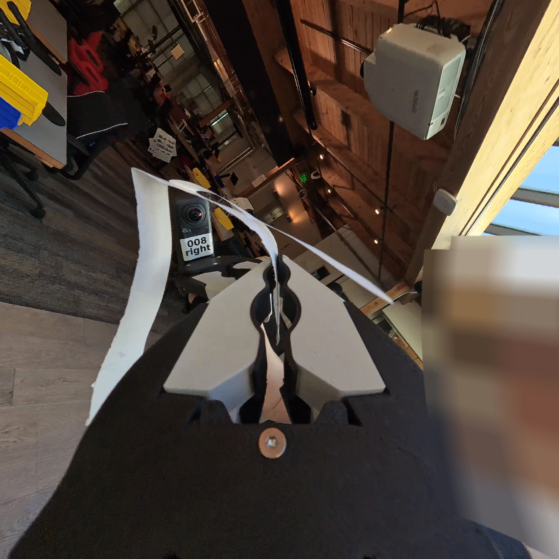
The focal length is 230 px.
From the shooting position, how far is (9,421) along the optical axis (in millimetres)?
921

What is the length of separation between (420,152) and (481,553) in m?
3.602

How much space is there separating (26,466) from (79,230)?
1578mm

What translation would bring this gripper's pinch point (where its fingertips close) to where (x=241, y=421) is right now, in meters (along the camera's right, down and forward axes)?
(-0.036, 0.148, 0.069)

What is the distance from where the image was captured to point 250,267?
0.241 metres

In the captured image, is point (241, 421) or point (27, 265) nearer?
point (241, 421)

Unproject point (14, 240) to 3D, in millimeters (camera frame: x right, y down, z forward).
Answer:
(-1528, -223, 1355)

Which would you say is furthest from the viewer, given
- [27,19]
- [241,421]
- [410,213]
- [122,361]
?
[410,213]

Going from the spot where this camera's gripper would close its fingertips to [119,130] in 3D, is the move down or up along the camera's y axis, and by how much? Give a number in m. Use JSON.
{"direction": "up", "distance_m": 0.926}

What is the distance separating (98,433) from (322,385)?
0.056m

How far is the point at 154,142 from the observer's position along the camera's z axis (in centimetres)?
407.3

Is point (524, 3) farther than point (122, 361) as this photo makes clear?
Yes

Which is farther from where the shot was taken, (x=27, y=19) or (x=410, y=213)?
(x=410, y=213)

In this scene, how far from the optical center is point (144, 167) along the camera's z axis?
4.045 m

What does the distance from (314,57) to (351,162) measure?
5.971ft

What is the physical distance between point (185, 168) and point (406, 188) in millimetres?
3528

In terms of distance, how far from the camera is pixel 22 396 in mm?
994

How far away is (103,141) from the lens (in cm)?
145.1

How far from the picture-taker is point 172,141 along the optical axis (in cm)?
414.7

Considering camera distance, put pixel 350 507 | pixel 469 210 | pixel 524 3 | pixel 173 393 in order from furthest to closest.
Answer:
pixel 469 210, pixel 524 3, pixel 173 393, pixel 350 507

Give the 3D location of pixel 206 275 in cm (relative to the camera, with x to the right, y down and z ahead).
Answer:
(-7.5, -0.4, 24.0)

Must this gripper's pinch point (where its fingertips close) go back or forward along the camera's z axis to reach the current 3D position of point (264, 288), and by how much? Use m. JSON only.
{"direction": "back", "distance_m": 0.048}

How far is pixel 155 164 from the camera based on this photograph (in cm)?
463.3

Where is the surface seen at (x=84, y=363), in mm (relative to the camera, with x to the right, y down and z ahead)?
(-1078, 466, 1295)

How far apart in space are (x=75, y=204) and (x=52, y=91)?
0.931 meters

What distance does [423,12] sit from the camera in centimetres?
187.1

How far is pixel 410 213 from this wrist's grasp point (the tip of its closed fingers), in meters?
4.466
